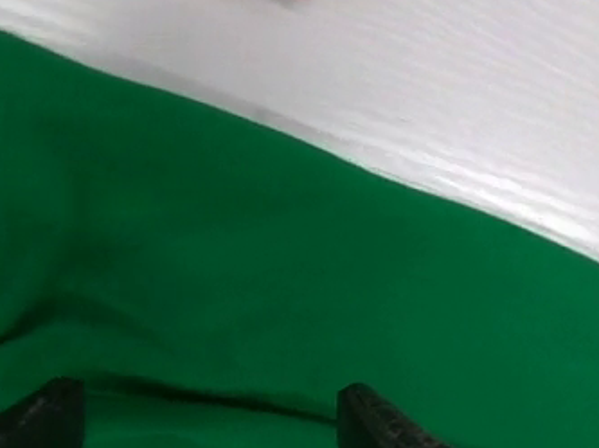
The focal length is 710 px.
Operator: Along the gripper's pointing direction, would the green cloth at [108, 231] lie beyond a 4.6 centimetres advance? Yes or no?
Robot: yes
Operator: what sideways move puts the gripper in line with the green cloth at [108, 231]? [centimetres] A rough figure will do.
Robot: left 3 centimetres
